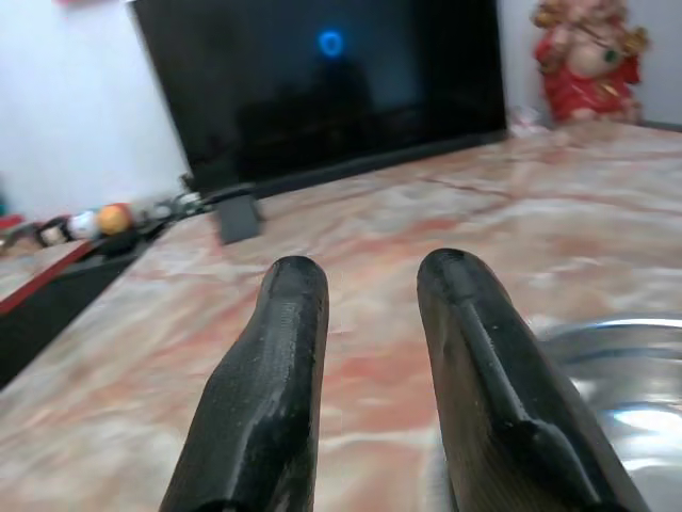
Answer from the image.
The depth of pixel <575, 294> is 13.1in.
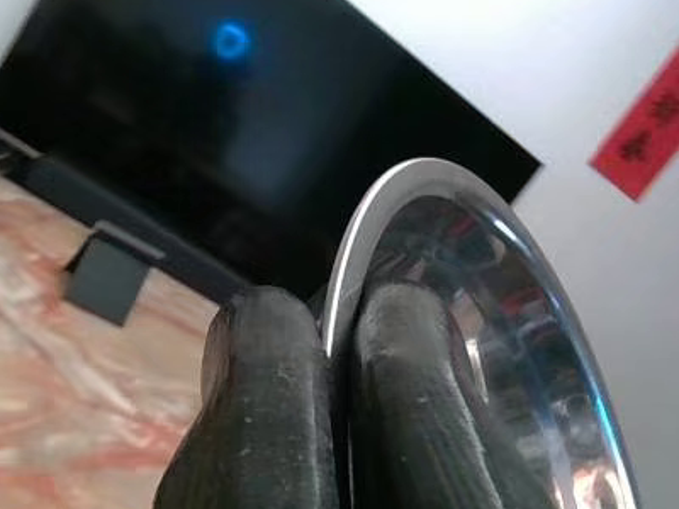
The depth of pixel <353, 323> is 3.9in.
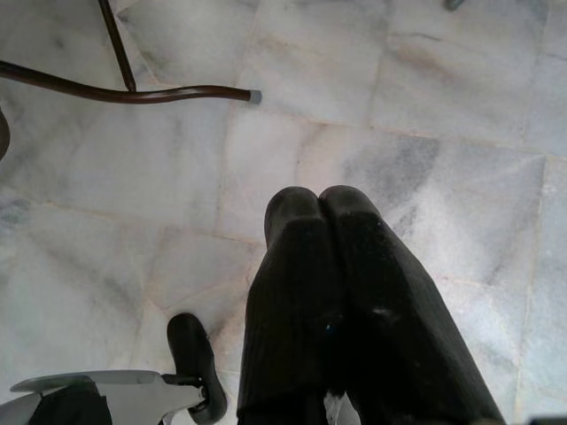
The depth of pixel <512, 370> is 23.4in.
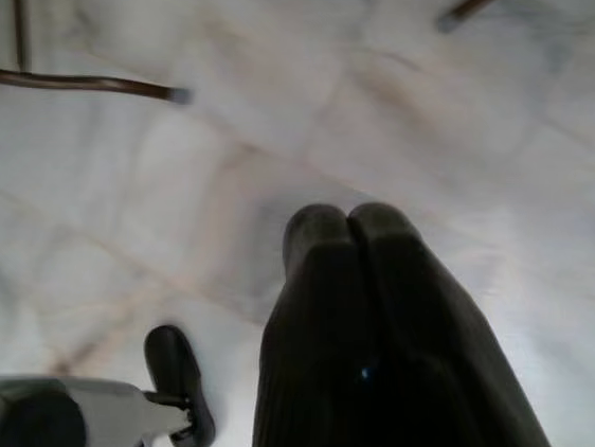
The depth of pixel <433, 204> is 24.1in.
